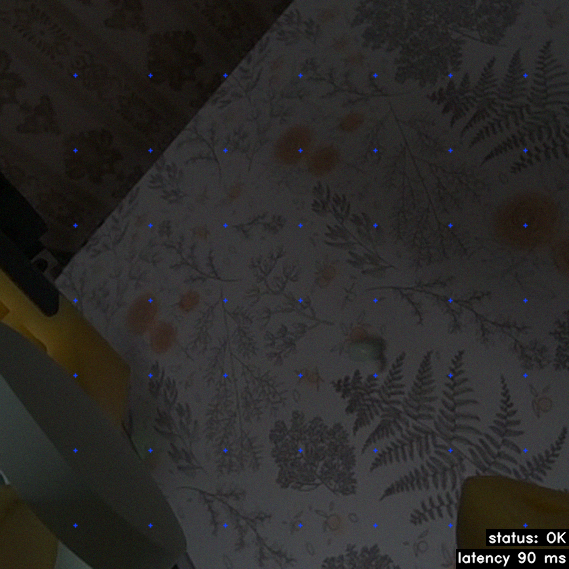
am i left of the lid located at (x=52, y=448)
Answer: No.
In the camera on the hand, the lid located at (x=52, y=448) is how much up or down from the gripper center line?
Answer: 1.7 centimetres up.
